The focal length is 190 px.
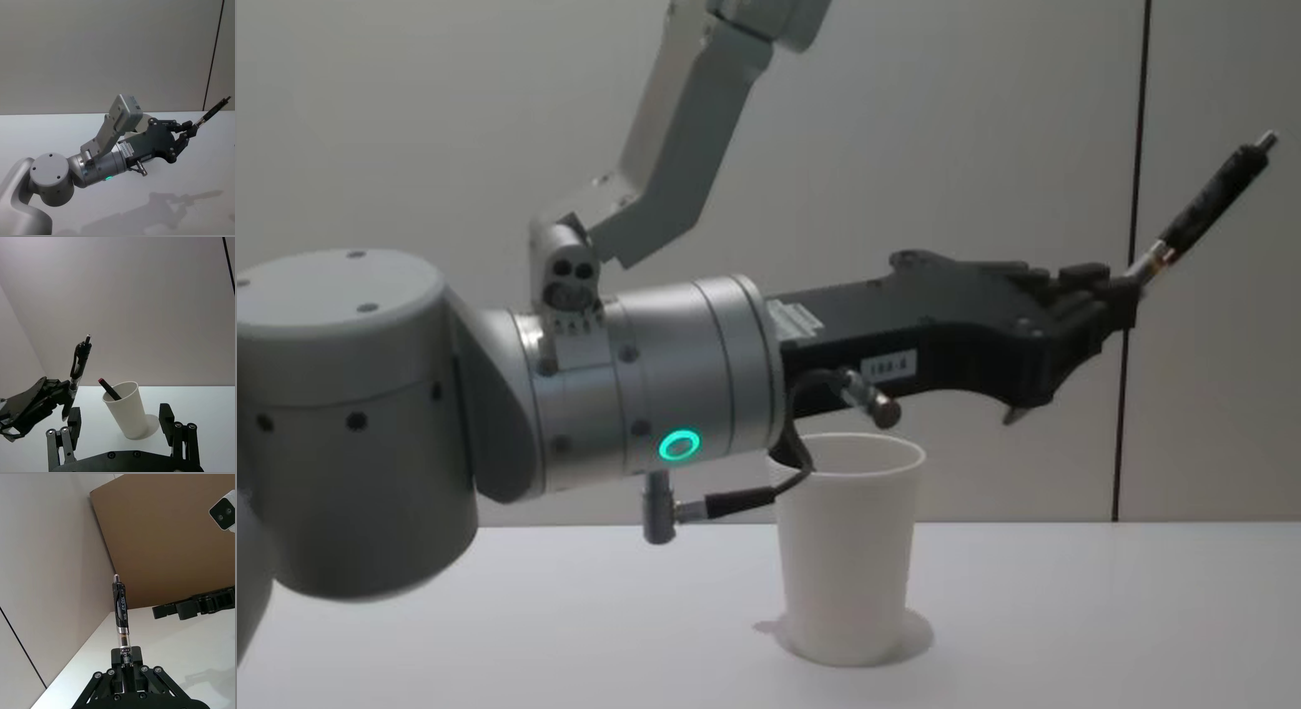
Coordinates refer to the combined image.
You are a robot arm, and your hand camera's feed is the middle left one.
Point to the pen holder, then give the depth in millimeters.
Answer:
(126, 410), 417 millimeters

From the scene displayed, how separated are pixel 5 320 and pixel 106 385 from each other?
0.72m

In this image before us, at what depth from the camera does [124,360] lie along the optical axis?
26.69 inches

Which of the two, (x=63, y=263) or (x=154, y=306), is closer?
(x=154, y=306)

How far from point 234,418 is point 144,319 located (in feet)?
1.08

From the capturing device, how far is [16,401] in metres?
0.28

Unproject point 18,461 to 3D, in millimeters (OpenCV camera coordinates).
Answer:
(-281, 307, 541)

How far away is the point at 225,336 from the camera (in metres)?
0.45

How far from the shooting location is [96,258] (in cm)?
55.9

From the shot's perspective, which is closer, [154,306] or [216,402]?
[216,402]

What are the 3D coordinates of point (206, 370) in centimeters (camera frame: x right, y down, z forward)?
(24.1, 4.2, 52.0)

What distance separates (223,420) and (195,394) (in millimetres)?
121

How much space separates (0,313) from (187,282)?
0.85 meters

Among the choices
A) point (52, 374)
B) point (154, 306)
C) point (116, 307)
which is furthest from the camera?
point (52, 374)

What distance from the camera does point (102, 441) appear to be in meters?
0.48

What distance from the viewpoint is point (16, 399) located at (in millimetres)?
288

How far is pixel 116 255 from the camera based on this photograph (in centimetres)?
52.1

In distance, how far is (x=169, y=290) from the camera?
0.48 meters
